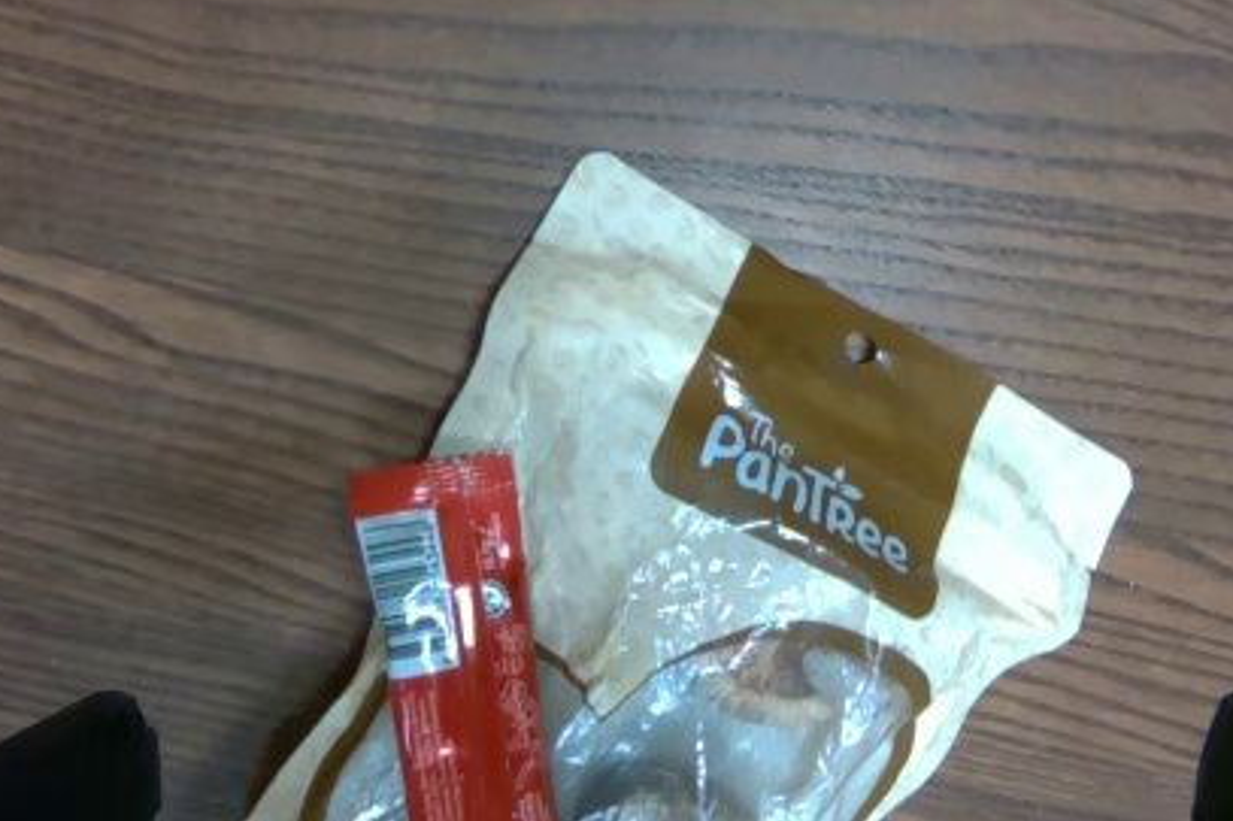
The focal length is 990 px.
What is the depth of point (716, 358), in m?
0.210
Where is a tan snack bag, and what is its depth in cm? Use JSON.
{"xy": [822, 516], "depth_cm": 20.7}
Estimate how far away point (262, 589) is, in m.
0.217
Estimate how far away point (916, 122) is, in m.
0.234
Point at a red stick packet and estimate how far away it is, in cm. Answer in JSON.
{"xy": [437, 510], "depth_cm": 19.9}
